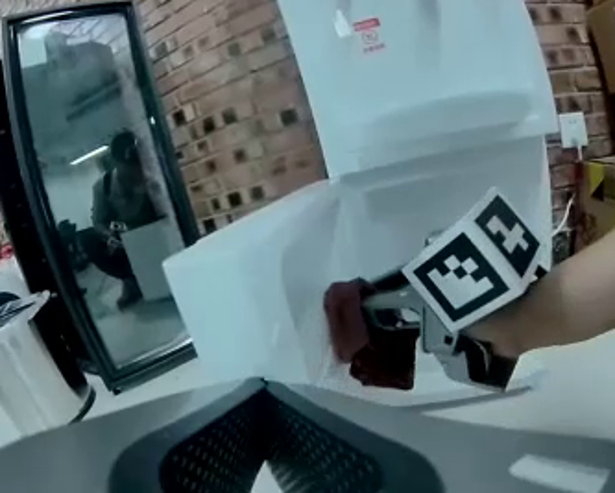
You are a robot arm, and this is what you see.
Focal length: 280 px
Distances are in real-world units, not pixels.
distance from the spot at <119, 226> to the spot at <148, 381>: 41.3 cm
estimated depth of the spot at <119, 226>: 59.2 cm
depth excess of the spot at <390, 228> over the spot at <401, 146>: 7.1 cm
